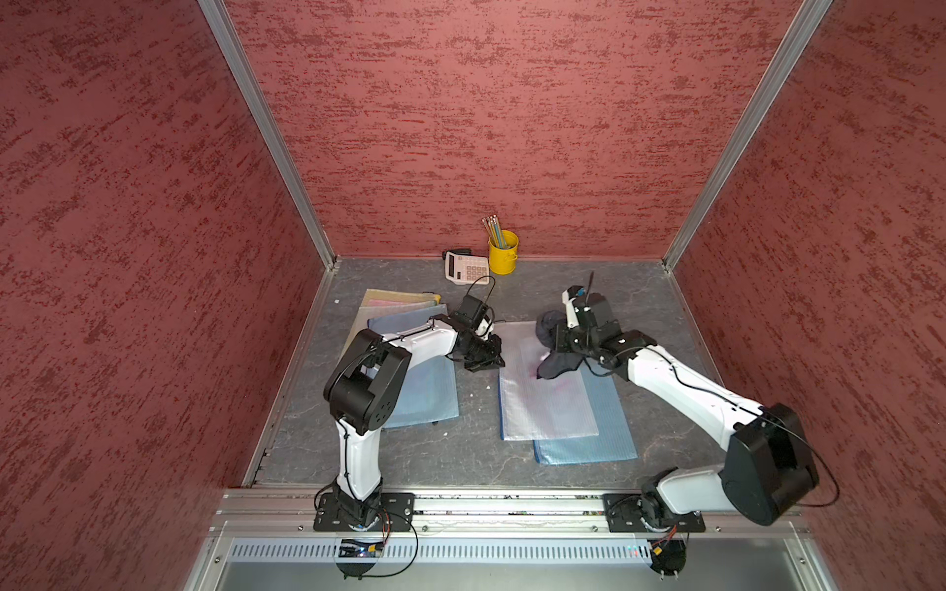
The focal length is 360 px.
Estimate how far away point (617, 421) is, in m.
0.883
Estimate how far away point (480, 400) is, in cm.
91.8
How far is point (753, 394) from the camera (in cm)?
89.6
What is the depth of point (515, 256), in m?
1.134
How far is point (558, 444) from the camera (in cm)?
84.7
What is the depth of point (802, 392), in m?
0.755
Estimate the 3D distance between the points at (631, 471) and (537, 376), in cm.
29.6
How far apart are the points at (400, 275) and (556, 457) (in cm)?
72.7
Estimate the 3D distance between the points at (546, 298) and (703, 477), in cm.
65.4
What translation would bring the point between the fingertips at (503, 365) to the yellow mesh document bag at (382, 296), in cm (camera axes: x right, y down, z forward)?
-37.6, -17.9, 19.4
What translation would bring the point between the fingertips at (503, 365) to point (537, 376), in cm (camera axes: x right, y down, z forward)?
8.4, 1.9, -3.9
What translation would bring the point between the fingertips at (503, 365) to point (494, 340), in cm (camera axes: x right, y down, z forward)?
-2.7, -7.5, -7.3
